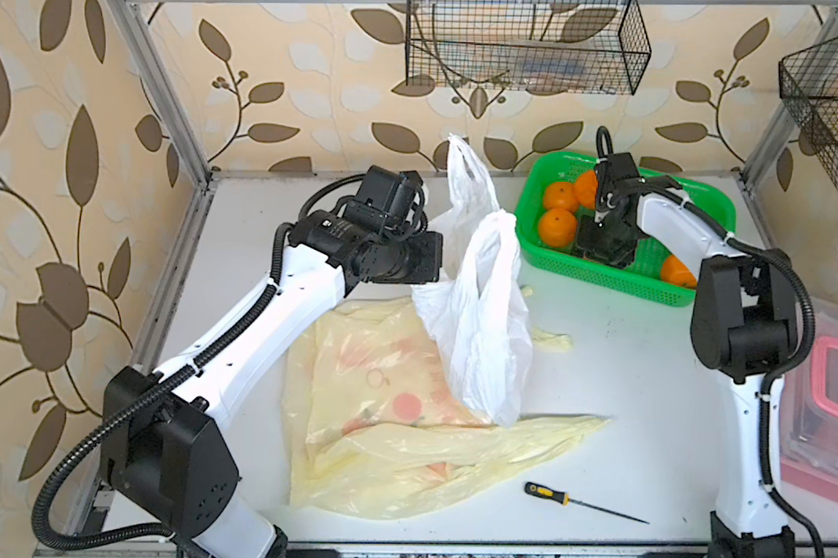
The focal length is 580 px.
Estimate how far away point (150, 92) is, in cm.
107.5
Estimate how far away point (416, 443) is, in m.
0.815
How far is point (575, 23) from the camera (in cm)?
96.9
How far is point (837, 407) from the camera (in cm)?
78.3
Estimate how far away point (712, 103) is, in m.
1.124
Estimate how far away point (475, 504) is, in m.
0.816
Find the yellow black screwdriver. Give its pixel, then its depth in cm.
(536, 488), 82.2 cm
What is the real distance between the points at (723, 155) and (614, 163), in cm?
47.0
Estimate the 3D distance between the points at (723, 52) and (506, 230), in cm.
66.0
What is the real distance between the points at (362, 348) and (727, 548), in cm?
56.7
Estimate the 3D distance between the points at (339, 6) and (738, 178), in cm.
90.0
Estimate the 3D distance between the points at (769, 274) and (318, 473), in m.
0.629
